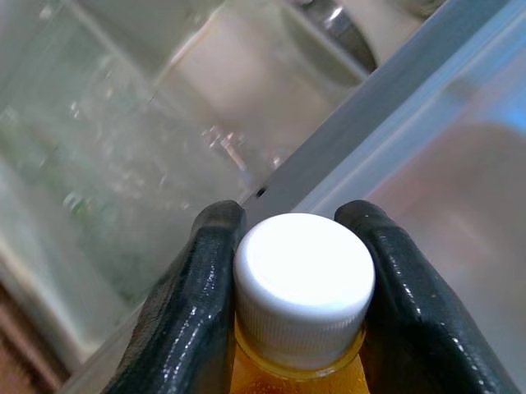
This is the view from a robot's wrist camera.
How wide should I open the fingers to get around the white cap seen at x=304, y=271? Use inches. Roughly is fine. 1
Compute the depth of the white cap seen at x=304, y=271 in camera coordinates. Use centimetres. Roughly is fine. 6
